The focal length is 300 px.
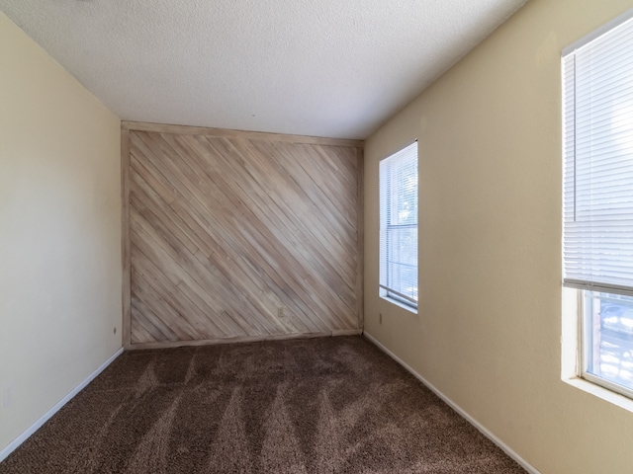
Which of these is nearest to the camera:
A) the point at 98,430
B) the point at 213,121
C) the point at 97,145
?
the point at 98,430

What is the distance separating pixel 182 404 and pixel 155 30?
2617 mm

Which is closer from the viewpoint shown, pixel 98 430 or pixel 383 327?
pixel 98 430

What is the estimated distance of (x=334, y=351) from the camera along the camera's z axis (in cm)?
342

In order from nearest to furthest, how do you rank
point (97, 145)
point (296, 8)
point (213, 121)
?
point (296, 8), point (97, 145), point (213, 121)

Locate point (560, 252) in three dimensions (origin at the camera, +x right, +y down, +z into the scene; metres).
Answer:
(1.21, 0.08, 1.49)

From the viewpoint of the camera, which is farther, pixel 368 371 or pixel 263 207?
pixel 263 207

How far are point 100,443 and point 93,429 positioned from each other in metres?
0.21

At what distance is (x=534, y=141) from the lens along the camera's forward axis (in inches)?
63.5

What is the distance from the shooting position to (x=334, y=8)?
170 centimetres

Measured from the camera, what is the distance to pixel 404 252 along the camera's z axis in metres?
3.11

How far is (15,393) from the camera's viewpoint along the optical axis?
6.02ft

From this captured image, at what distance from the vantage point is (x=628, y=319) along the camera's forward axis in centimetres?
130

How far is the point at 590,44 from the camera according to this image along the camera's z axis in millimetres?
1379

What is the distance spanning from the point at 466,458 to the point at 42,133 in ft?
11.2

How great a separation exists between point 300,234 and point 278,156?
3.35ft

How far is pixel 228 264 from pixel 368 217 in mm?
1844

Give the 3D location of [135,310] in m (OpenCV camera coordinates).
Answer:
(-2.07, 0.85, 3.47)

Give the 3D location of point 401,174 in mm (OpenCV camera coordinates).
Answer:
(883, -656, 3156)

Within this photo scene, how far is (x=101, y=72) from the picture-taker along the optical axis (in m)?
2.39

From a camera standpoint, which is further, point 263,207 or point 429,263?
point 263,207

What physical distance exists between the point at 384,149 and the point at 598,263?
2.43 m

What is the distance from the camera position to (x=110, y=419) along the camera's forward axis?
2.14 m
